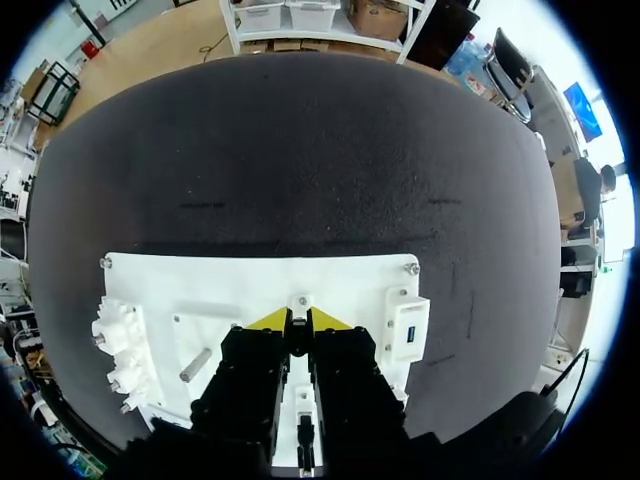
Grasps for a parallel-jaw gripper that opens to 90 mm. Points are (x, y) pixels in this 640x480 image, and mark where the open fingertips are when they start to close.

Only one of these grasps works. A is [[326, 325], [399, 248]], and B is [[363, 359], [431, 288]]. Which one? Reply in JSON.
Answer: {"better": "B", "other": "misses"}

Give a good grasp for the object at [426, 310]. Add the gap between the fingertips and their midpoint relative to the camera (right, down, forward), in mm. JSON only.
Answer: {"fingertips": [[354, 307], [437, 338]], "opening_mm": 89, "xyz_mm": [73, 72, 142]}

